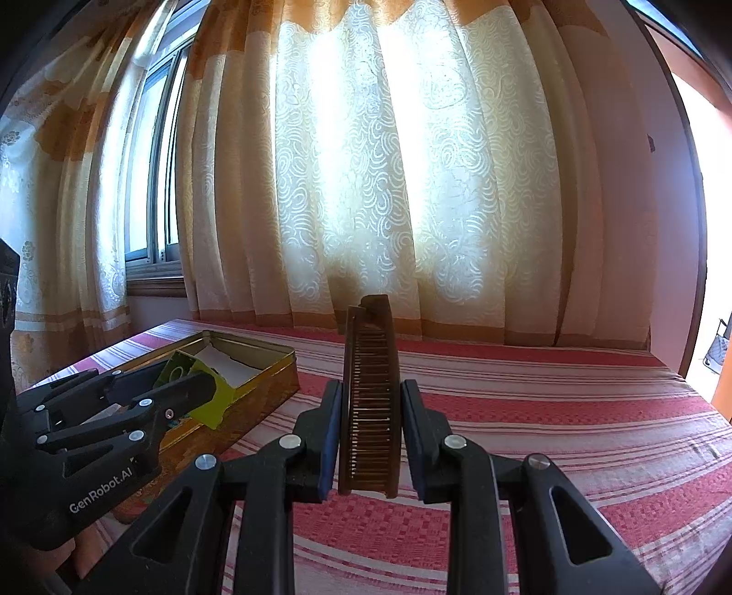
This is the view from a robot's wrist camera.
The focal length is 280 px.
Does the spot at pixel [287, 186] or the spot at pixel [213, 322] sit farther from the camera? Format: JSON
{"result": "spot at pixel [213, 322]"}

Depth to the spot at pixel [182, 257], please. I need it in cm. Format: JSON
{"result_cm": 58.7}

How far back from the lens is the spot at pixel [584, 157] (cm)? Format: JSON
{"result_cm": 30.4}

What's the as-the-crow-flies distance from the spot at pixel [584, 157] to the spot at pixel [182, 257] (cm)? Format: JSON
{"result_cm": 88.2}

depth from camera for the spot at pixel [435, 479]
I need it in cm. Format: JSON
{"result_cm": 6.6}

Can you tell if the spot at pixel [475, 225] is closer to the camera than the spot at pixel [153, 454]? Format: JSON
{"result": false}

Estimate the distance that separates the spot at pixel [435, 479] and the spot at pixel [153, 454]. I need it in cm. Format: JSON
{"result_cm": 10.1}

